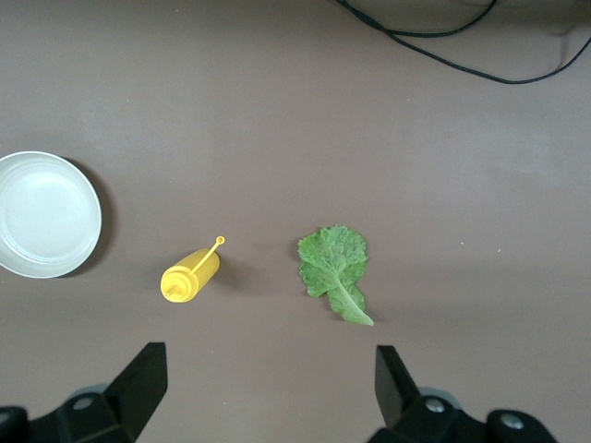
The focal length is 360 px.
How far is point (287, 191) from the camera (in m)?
0.576
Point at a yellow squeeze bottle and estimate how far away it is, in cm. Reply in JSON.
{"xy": [181, 281], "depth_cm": 43.6}
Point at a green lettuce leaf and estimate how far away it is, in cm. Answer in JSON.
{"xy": [333, 257], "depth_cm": 57.0}
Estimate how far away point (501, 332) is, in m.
0.609
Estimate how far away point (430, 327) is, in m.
0.606
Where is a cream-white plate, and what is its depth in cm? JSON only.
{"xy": [50, 207], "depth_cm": 56.7}
